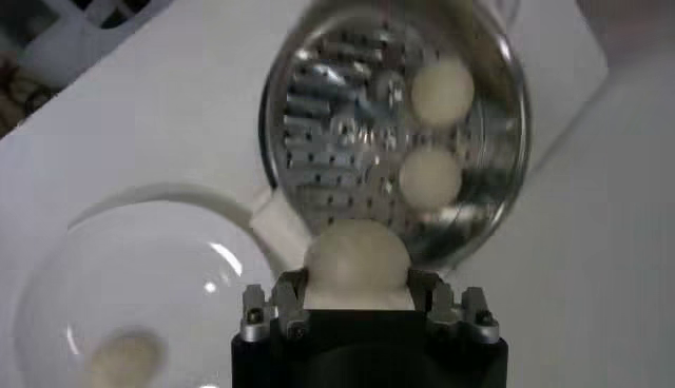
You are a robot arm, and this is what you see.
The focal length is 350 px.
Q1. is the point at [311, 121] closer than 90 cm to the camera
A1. Yes

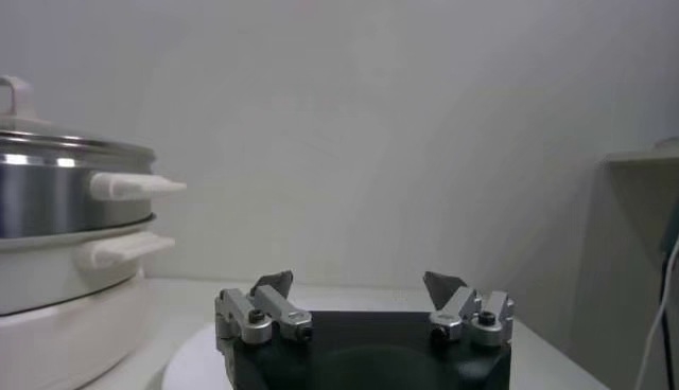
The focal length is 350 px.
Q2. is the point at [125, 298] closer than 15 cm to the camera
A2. No

